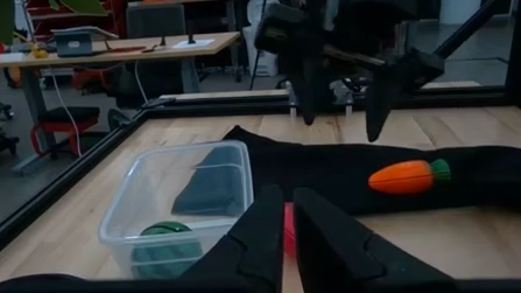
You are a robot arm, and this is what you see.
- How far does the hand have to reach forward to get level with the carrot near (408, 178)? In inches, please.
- 12.0in
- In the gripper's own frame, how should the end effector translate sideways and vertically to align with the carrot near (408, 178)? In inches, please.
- 6.7in right / 5.3in down
